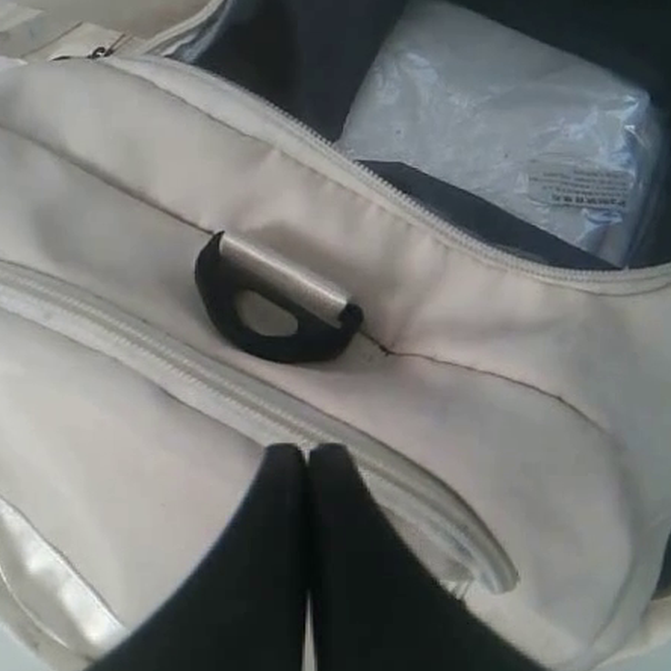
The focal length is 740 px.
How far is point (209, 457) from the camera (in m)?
0.183
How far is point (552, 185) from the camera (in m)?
0.397
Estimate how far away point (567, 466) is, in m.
0.183
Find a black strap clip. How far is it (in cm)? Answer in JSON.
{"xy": [268, 313], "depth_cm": 20.2}
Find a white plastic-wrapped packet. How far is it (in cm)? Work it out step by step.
Pixel: (500, 121)
Edge pixels: (372, 69), (651, 182)
Apparent size = sqrt((651 - 372)**2 + (182 - 69)**2) = 301 px
Real size ~ 16.7 cm
Depth = focal length * real size / apparent size = 740 * 16.7 / 301 = 41.1 cm
